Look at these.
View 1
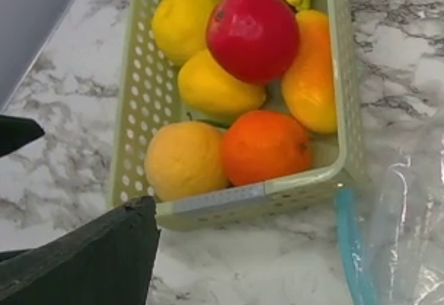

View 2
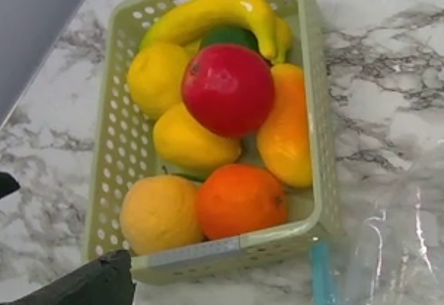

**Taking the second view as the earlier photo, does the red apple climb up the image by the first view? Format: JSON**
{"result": "yes"}

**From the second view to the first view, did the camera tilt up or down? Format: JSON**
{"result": "down"}

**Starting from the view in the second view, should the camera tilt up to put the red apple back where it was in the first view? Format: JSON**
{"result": "no"}

